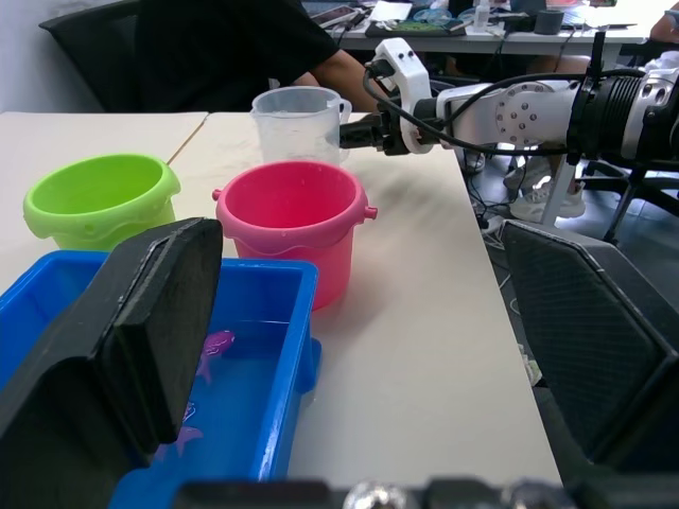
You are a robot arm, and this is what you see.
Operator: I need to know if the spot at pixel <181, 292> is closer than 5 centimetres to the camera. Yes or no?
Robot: no
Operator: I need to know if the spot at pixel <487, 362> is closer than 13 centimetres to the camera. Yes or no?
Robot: no
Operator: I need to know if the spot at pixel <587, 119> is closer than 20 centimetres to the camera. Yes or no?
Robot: no
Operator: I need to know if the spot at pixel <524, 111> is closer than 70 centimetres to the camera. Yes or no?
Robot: yes
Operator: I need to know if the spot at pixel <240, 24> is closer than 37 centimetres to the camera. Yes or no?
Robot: no
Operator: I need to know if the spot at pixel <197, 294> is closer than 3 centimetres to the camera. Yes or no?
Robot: no
